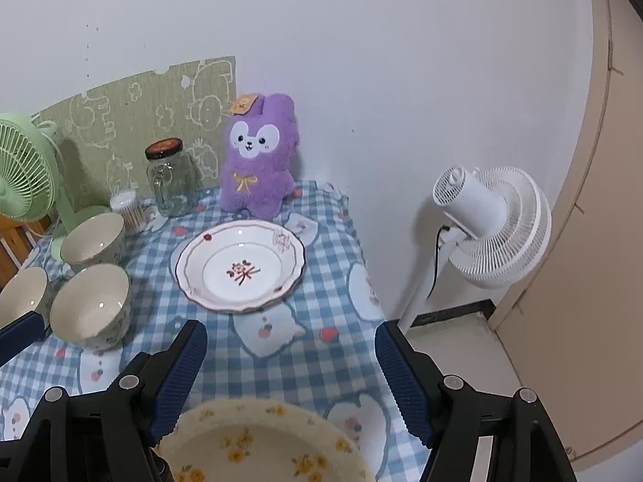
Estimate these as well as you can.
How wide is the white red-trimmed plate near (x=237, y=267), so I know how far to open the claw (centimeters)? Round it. 18
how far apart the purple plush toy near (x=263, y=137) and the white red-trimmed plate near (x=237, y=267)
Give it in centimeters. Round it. 22
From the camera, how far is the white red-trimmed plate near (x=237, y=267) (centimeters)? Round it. 40
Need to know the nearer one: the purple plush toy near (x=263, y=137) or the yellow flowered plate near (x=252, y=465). yellow flowered plate
